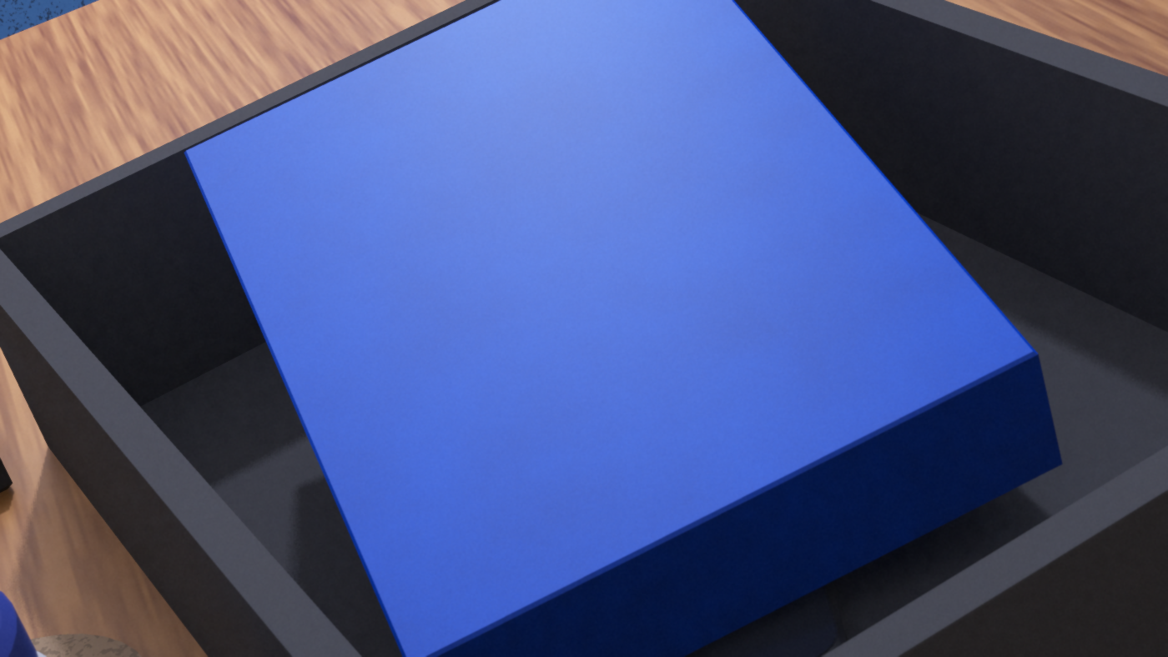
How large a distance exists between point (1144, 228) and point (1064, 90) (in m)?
0.041

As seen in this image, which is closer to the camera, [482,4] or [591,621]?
[591,621]

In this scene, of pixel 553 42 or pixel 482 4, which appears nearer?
pixel 553 42

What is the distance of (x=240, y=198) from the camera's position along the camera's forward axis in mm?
642

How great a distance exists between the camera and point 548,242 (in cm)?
59.1

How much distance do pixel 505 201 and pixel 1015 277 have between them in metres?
0.151

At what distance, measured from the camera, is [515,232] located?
598 mm

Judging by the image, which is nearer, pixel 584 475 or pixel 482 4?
pixel 584 475

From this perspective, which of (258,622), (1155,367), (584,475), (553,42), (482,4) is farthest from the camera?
(482,4)

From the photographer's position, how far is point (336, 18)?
100.0 centimetres

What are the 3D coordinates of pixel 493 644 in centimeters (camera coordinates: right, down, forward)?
(-2.0, 6.9, 50.9)

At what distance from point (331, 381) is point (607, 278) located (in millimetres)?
73

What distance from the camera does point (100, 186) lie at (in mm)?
711

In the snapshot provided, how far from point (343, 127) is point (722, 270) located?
14.0 centimetres

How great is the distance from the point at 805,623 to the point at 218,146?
0.768 feet

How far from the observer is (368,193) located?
2.059 feet

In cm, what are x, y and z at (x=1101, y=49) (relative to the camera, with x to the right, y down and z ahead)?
(17.1, -9.2, 76.7)

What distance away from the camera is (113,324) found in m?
0.726

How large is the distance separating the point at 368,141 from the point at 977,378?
20.5cm

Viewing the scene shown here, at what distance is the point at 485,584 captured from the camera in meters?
0.514

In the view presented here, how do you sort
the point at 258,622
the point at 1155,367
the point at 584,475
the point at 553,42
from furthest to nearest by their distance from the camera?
1. the point at 553,42
2. the point at 1155,367
3. the point at 584,475
4. the point at 258,622

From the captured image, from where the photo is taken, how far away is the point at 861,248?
556 millimetres

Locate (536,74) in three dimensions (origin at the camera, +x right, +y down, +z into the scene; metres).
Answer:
(-0.013, -0.070, 0.644)
